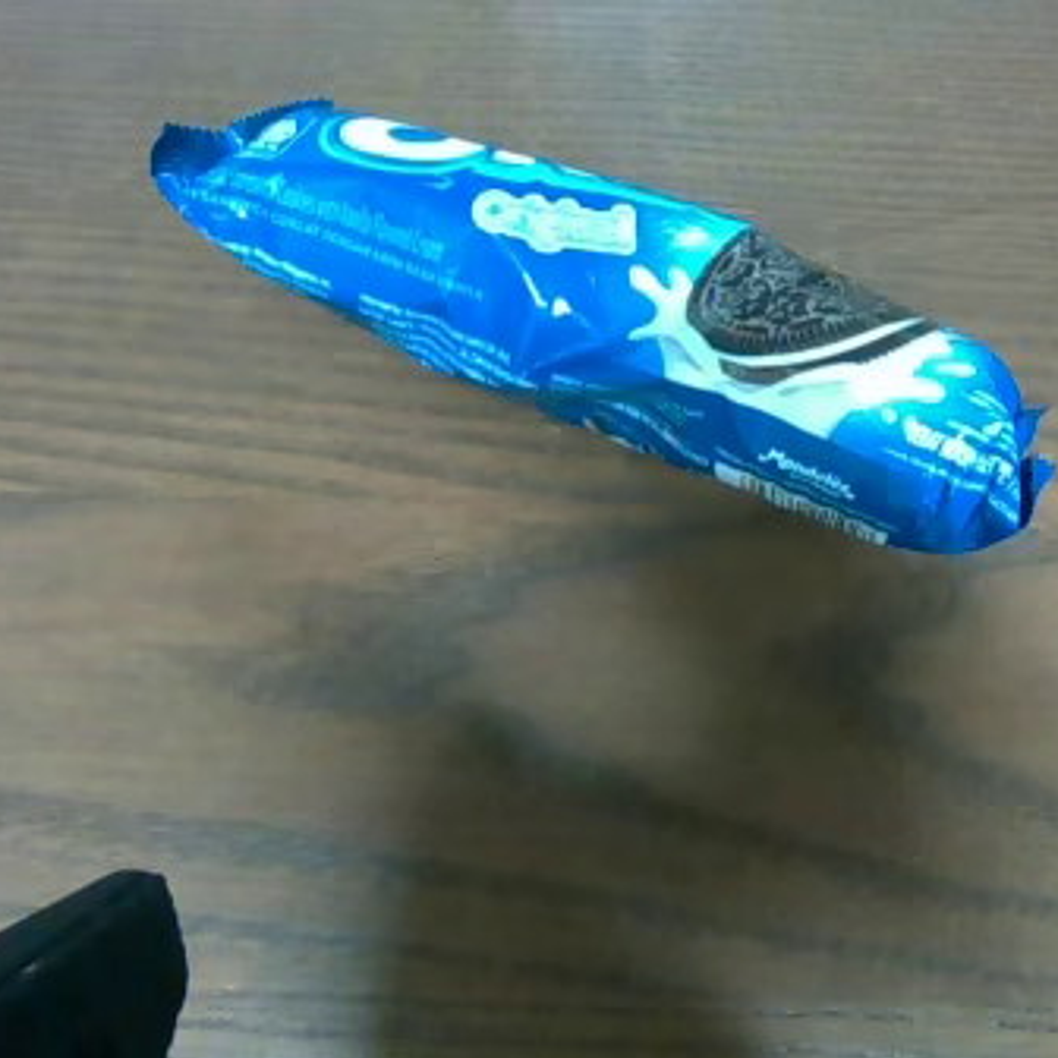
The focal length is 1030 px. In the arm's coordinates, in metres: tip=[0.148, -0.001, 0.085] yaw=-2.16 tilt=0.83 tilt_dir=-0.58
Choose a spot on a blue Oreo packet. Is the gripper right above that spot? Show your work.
Blue Oreo packet: at (609, 316)
Spot straight below the gripper: (640, 951)
Error right in the image ≈ -0.007 m
Error up in the image ≈ 0.112 m
Image right, in the arm's axes = (cos(yaw), sin(yaw)) = (cos(-2.16), sin(-2.16)) = (-0.556, -0.831)
Image up, in the arm's axes = (-sin(yaw), cos(yaw)) = (0.831, -0.556)
Move = error right × image right + error up × image up = -0.007 × (-0.556, -0.831) + 0.112 × (0.831, -0.556) = (0.097, -0.056) m
Target = tip + move = (0.148, -0.001) + (0.097, -0.056) = (0.245, -0.057) m
Distance to move = √(0.097² + (-0.056)²) = 0.112 m
Lined up (within 0.02 m)? 0.112 ≥ 0.02, so no
